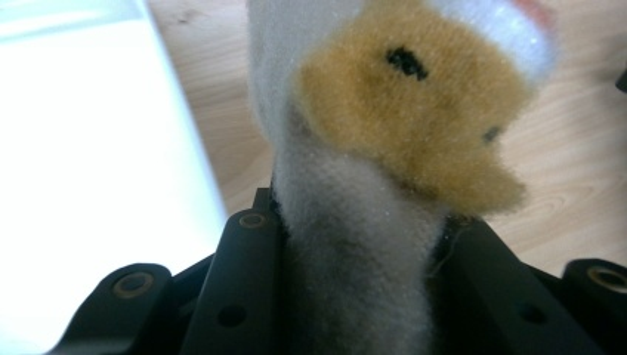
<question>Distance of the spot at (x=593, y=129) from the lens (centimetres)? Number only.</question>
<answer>32.8</answer>
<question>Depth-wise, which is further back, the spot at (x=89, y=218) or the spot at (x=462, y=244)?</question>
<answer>spot at (x=89, y=218)</answer>
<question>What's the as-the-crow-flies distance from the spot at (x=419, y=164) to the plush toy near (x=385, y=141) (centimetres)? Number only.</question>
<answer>0.9</answer>
